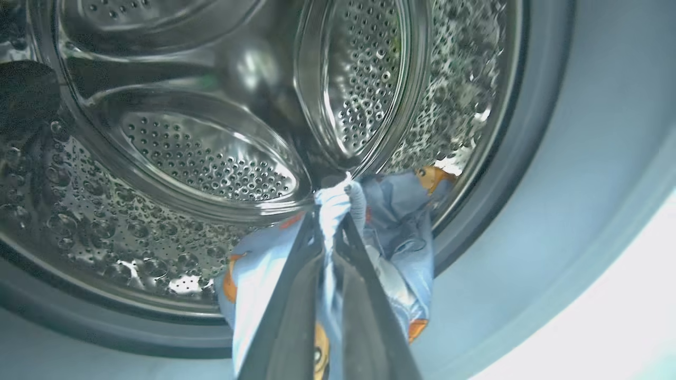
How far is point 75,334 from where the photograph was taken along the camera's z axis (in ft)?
0.475

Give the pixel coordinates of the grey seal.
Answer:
(509, 174)

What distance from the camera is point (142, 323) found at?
182 mm

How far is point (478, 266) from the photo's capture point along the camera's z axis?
0.167 m

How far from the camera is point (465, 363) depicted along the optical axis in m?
0.143

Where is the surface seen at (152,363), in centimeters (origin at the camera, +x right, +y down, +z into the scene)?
(-12.1, 11.9, 16.4)

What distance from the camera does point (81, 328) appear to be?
0.491 ft

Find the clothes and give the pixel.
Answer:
(396,226)

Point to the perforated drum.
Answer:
[210,169]

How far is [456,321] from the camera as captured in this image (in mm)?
161

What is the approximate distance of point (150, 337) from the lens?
17.7 cm

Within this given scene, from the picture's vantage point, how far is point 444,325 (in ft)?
0.539
